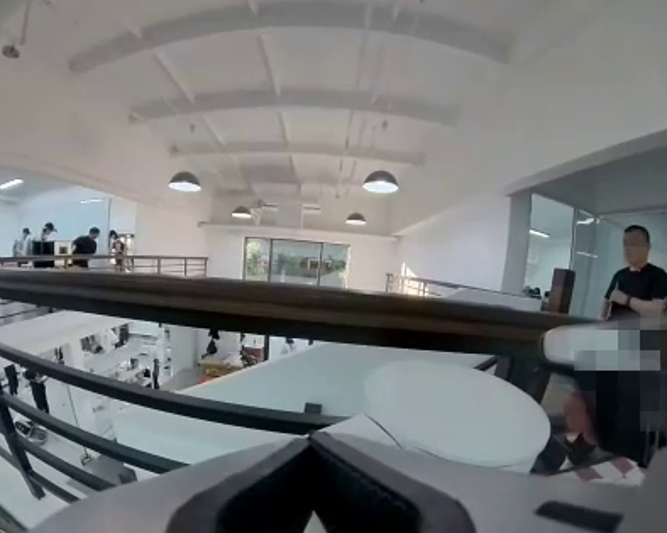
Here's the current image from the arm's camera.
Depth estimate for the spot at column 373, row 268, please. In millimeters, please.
Roughly 6173 mm.
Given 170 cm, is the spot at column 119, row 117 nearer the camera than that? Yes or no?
No.
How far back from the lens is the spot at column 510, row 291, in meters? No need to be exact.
Roughly 2.89 m.
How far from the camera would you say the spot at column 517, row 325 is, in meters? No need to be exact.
Roughly 0.36 m.
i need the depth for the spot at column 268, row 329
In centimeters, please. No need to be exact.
Roughly 35 cm.
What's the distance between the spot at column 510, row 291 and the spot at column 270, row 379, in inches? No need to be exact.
Roughly 116 in.
